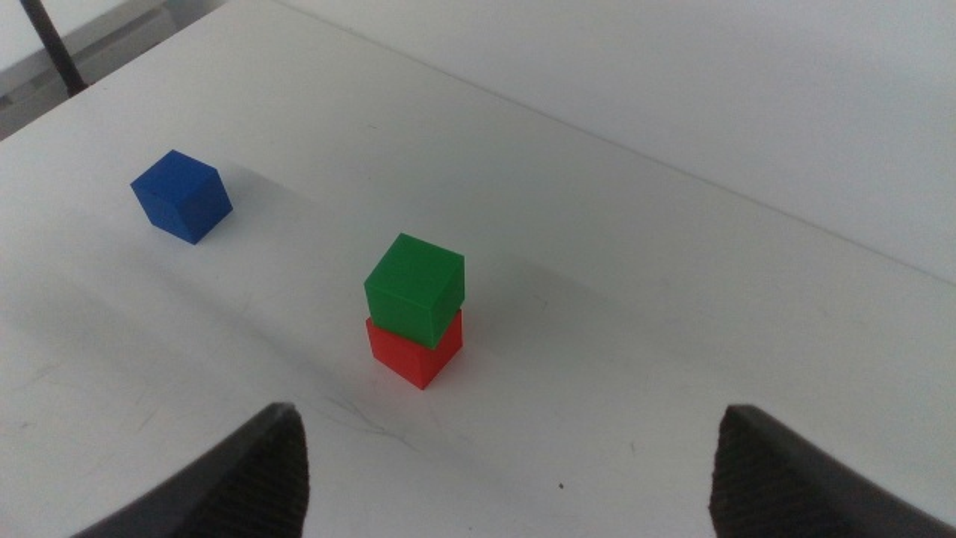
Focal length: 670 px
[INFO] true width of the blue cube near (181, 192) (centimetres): 7.3
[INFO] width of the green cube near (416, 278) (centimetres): 6.5
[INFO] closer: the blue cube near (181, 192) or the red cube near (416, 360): red cube
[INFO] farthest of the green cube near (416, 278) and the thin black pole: thin black pole
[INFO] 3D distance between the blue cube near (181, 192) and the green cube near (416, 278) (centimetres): 24.0
